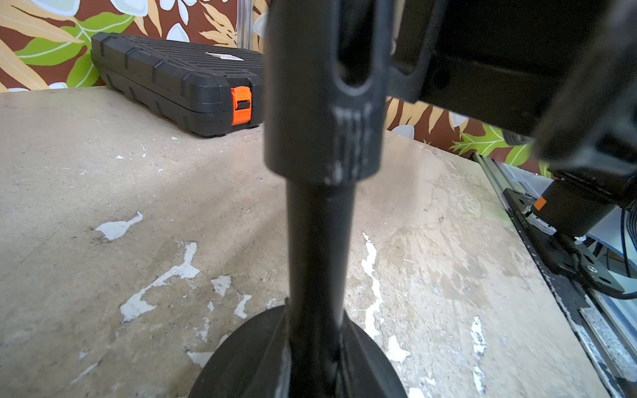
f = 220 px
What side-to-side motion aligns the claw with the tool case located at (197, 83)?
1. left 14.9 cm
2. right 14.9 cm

1

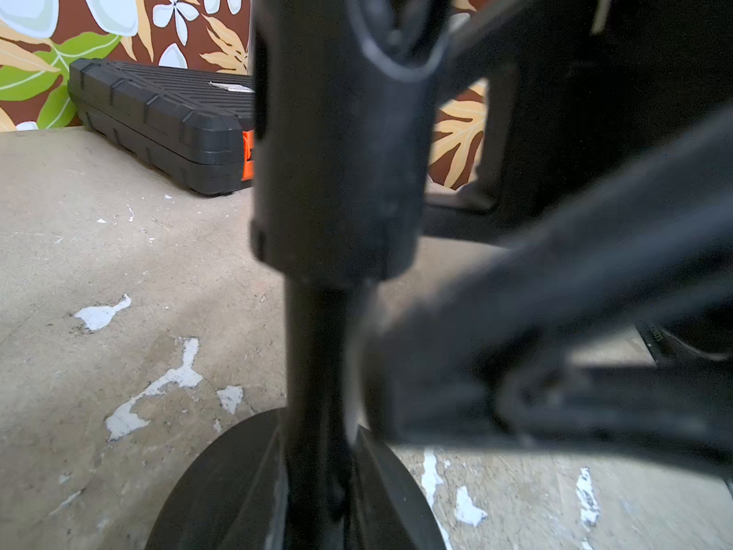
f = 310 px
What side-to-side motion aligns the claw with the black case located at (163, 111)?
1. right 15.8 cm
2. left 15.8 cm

2

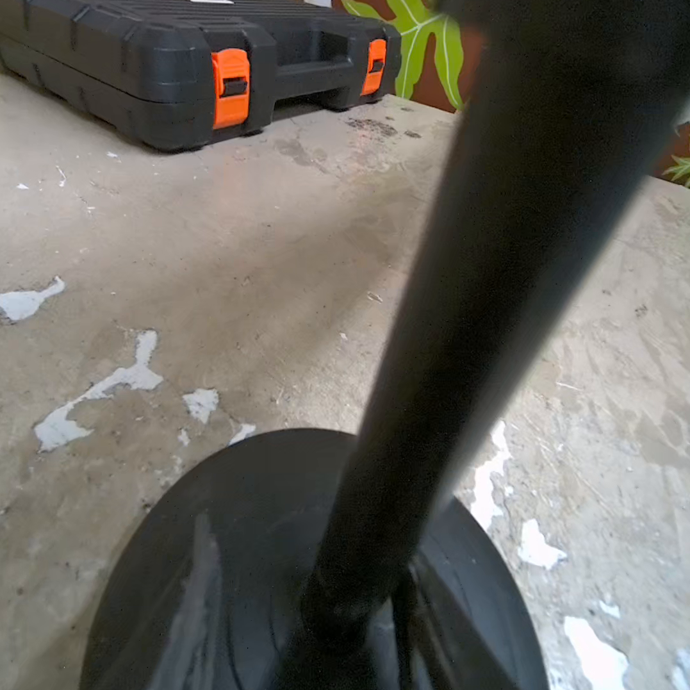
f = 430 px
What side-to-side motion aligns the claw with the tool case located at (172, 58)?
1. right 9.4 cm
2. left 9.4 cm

2

